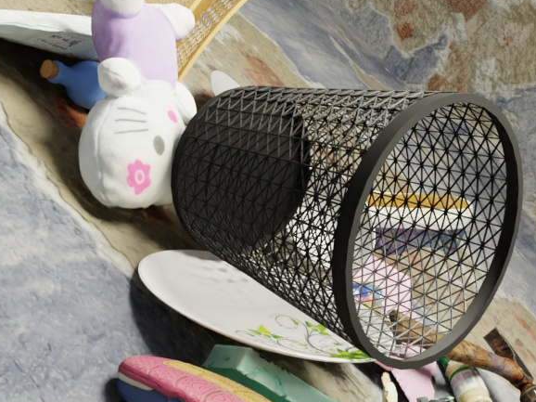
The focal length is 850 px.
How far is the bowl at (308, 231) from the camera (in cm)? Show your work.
Opposite edges: (331, 198), (290, 269)
Actual span ≈ 9.4 cm
Span in the image = √((331 - 290)² + (269 - 198)²) = 82 px
Distance = focal length × actual span / span in the image = 850 × 9.4 / 82 = 97.4 cm
